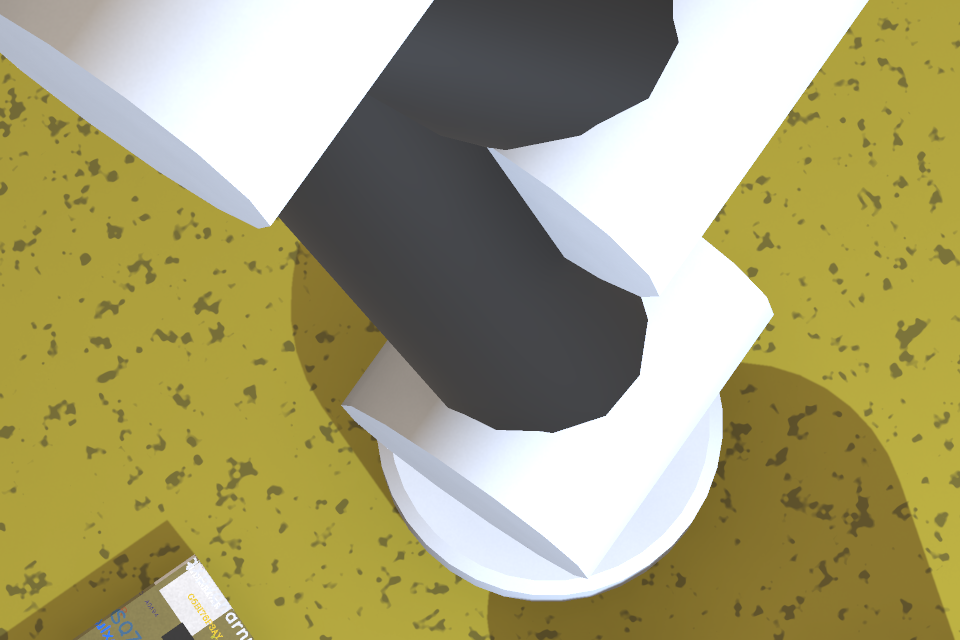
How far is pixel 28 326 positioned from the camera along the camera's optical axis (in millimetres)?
1200

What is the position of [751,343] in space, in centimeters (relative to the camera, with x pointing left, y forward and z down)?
(-7.1, 102.4, 0.6)

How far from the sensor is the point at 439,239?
857mm

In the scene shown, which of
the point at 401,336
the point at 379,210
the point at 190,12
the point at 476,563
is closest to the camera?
the point at 190,12

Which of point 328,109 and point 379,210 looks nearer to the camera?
point 328,109

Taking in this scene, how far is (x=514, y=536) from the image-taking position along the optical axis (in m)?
1.045

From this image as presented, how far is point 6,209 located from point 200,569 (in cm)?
12.8

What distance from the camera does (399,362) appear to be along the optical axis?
3.290ft

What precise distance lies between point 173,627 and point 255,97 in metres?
0.464

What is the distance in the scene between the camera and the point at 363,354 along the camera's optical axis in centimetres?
119.9

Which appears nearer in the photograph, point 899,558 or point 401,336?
point 401,336

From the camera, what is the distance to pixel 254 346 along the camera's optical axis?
3.935 ft

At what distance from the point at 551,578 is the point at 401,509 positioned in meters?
0.049

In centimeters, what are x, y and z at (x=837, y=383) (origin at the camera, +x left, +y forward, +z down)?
(-10.9, 119.7, 1.9)

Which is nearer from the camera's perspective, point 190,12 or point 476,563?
point 190,12

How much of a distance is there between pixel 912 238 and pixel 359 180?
419 mm

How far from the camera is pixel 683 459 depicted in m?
1.159

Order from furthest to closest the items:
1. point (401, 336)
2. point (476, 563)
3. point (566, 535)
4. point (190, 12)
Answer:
point (476, 563) → point (566, 535) → point (401, 336) → point (190, 12)

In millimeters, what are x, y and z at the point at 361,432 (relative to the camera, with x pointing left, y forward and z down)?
(36, 1196, 34)

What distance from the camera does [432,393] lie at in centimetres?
99.0

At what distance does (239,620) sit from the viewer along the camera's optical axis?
3.862 ft

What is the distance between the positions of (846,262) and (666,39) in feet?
1.214

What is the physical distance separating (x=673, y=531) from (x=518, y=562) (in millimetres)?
47
